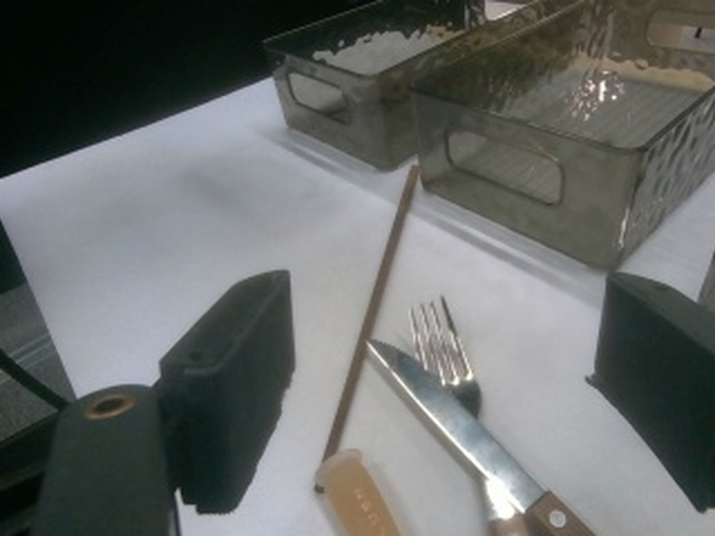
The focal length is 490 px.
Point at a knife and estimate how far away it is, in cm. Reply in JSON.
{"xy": [521, 494], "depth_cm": 18.1}
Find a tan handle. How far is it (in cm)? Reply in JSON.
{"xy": [345, 479], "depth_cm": 18.5}
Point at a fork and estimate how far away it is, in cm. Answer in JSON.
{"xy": [439, 349], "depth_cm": 24.5}
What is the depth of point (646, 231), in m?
0.276
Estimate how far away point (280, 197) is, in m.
0.372
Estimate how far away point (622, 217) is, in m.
0.242
